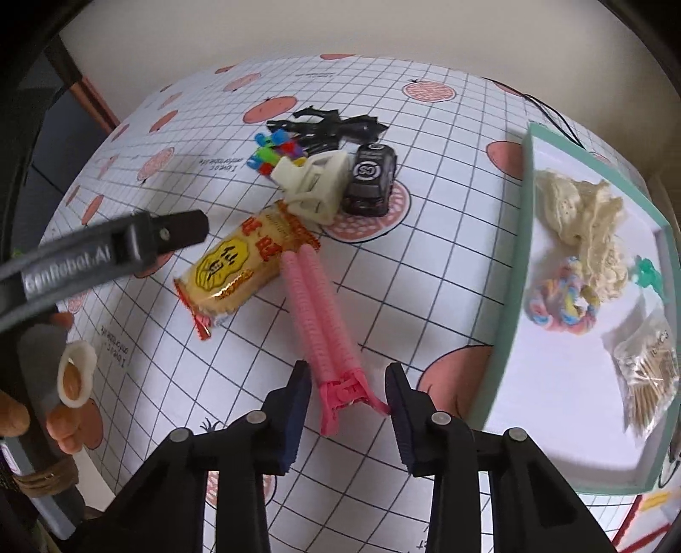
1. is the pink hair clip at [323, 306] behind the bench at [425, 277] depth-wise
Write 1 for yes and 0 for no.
0
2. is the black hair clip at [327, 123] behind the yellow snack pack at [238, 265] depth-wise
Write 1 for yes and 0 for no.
1
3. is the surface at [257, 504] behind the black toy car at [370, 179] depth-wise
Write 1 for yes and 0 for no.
0
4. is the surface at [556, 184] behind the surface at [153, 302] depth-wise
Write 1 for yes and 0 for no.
0
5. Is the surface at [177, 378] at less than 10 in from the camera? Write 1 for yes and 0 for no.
1
